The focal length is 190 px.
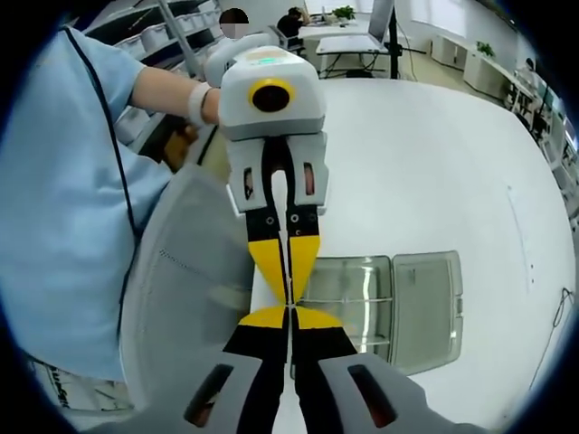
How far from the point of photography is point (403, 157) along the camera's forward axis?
32.1 cm

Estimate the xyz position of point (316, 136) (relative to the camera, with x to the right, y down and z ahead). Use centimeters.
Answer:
(2.1, -6.7, 14.1)

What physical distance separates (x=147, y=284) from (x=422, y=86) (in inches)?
35.76

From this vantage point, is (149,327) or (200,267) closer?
(149,327)

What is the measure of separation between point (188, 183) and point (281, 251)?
0.627ft

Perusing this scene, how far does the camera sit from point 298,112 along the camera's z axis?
4.40 inches

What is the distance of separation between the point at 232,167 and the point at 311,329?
0.121 meters

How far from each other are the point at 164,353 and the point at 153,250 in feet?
0.497

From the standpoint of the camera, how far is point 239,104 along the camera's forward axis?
0.329 feet

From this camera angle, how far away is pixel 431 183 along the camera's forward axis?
0.925 feet

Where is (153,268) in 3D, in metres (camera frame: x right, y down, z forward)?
(-0.180, 0.062, 0.200)

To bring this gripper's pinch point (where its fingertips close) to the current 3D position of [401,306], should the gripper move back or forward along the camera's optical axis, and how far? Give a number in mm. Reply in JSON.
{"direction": "forward", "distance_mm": 69}

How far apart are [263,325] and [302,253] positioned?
0.182 feet

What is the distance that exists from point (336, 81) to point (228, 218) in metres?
0.579

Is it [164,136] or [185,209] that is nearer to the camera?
[185,209]

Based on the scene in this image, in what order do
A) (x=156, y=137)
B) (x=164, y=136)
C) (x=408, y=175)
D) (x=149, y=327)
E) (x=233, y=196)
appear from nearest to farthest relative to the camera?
1. (x=233, y=196)
2. (x=149, y=327)
3. (x=408, y=175)
4. (x=156, y=137)
5. (x=164, y=136)

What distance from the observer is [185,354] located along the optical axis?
0.695ft

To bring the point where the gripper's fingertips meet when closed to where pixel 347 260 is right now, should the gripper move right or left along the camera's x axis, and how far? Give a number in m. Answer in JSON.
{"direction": "right", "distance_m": 0.068}

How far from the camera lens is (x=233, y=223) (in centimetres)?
30.5

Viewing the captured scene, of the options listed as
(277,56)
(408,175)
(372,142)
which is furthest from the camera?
(372,142)

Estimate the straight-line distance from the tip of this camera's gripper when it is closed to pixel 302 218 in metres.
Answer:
0.064

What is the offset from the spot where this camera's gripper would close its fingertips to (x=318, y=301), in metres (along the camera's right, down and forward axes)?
(0.036, 0.051, 0.125)

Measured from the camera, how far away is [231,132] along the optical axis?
0.412 feet

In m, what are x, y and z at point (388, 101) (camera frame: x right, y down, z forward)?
(0.278, -0.338, 0.412)

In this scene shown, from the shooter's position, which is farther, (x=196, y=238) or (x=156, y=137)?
(x=156, y=137)

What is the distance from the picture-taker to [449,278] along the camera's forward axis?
190mm

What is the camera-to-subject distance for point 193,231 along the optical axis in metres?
0.254
